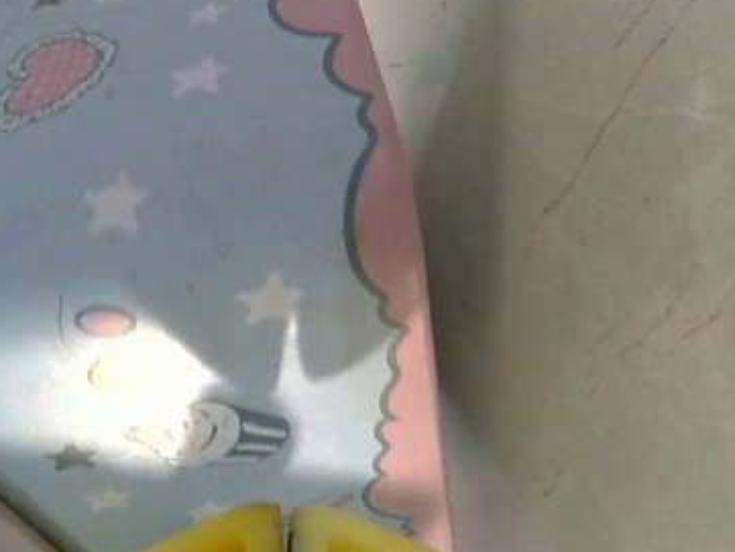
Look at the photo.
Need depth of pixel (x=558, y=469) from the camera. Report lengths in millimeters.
185mm.
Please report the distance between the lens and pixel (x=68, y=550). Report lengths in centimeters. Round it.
12cm.
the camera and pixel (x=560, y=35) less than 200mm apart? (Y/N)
Y.
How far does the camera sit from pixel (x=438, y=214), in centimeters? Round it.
22cm.
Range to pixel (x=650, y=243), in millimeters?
139mm.
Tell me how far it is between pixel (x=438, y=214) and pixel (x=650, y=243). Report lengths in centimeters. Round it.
8cm.
